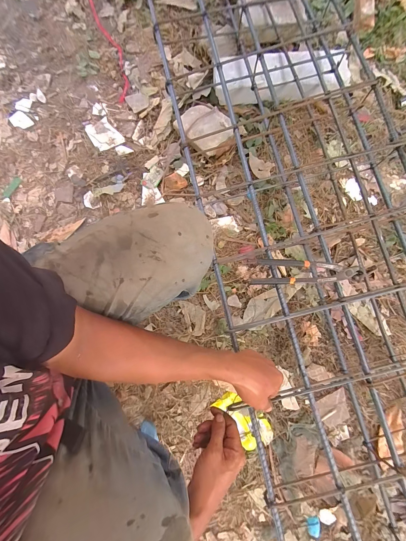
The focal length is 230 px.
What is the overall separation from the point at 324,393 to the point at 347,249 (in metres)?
0.396

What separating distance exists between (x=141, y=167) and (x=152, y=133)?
4.56 inches

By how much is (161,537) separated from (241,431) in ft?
1.377

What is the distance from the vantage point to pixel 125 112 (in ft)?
2.398

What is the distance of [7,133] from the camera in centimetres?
69.5

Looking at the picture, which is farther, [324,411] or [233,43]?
[233,43]

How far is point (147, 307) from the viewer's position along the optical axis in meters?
0.324

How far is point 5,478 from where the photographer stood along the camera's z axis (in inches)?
8.21

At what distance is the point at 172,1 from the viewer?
0.766 meters

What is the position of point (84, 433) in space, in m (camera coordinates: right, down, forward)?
(-0.145, 0.200, 0.284)

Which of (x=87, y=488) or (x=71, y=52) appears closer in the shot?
(x=87, y=488)

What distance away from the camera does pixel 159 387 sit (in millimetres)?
589

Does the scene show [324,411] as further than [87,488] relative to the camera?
Yes

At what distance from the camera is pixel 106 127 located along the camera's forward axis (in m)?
0.709

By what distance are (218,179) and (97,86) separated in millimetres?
492

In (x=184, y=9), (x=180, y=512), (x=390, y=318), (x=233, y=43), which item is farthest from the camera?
(x=184, y=9)

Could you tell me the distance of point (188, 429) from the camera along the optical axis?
57.4 centimetres

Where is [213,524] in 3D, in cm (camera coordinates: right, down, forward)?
(2.5, 59.4, 54.2)

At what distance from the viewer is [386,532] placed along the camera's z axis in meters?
0.534

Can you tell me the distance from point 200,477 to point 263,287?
428mm

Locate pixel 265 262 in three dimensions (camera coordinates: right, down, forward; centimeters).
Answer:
(12.6, -1.7, 46.7)

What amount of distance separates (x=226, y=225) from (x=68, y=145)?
1.726 feet

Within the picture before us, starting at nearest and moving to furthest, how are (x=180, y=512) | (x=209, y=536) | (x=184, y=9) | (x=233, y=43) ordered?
(x=180, y=512), (x=209, y=536), (x=233, y=43), (x=184, y=9)
